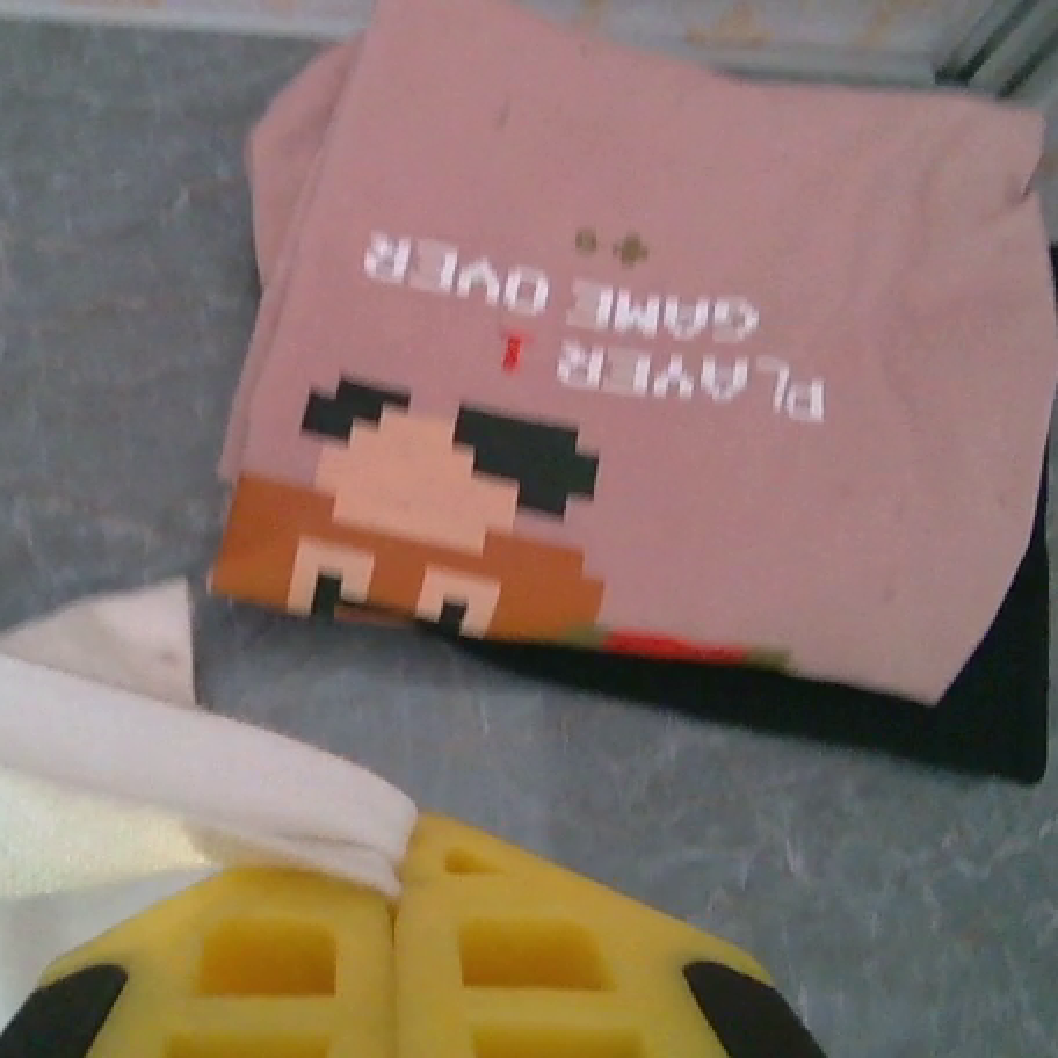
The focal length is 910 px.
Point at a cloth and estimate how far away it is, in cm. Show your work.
Position in the image: (701, 395)
Opposite edges: (262, 277), (1052, 394)
Apparent size = sqrt((1052 - 262)^2 + (394 - 277)^2) = 799 px
Real size ≈ 23.0 cm
Distance = focal length * real size / apparent size = 910 * 23.0 / 799 = 26.2 cm
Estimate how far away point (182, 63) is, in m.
0.362
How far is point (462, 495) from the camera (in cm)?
24.7
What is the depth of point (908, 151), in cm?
28.0
